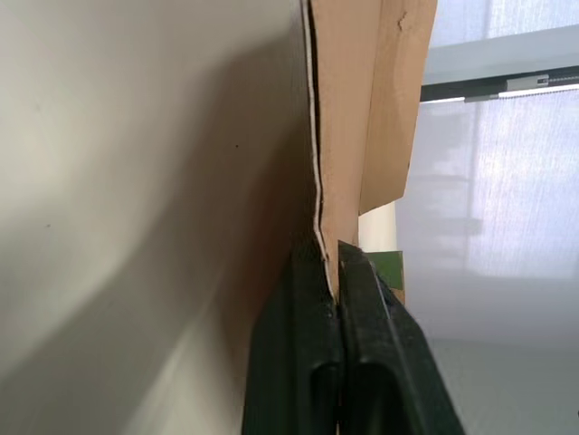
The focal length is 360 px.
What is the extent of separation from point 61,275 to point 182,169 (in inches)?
1.45

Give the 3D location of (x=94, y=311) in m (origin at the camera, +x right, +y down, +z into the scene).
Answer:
(-0.039, 0.018, 0.071)

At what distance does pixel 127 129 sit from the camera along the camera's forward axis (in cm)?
7.7

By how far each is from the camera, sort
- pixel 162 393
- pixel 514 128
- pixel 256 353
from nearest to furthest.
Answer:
pixel 256 353
pixel 162 393
pixel 514 128

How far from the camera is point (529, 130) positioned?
0.78m

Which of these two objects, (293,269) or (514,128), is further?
(514,128)

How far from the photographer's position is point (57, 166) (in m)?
0.07

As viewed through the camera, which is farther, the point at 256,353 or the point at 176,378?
the point at 176,378

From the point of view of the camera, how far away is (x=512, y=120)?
0.78 metres

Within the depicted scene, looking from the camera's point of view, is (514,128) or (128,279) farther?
(514,128)

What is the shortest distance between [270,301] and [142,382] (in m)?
0.04

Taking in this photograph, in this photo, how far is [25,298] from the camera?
62 mm

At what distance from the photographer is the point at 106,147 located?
74 mm

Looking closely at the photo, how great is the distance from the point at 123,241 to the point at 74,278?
1.2 cm

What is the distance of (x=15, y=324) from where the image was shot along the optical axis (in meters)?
0.06

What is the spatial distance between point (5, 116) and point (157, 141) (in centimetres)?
3.0

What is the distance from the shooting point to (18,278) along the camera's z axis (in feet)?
0.20

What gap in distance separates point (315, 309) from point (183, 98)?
0.208 ft

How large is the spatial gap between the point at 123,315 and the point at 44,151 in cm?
3.6

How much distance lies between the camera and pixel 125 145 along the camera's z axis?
77mm

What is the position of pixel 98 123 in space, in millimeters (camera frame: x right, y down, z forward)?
(-40, -20, 72)

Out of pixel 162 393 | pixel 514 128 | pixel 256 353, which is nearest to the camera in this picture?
pixel 256 353

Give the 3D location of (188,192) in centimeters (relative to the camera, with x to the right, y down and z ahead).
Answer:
(-2.6, -0.7, 9.1)
